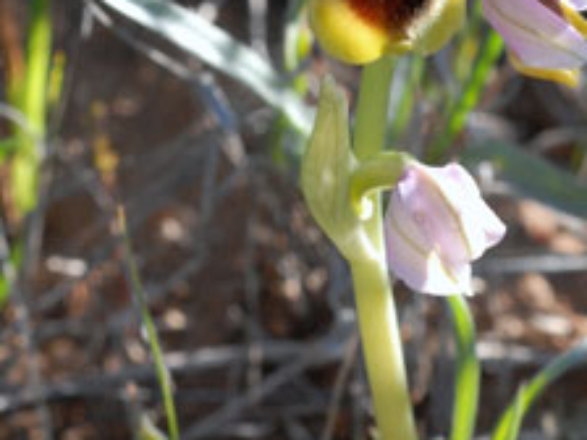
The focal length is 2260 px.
the purple-tinted petal at (438, 229) depth (from camera): 0.242 m
the green grass blade at (37, 6) camera range: 0.341 m
sensor-to-orchid plant at (425, 213) distance: 0.242 m
pixel (305, 247) range from camera: 0.366 m
pixel (218, 333) distance from viewpoint: 0.380 m
pixel (307, 402) distance from viewpoint: 0.364 m
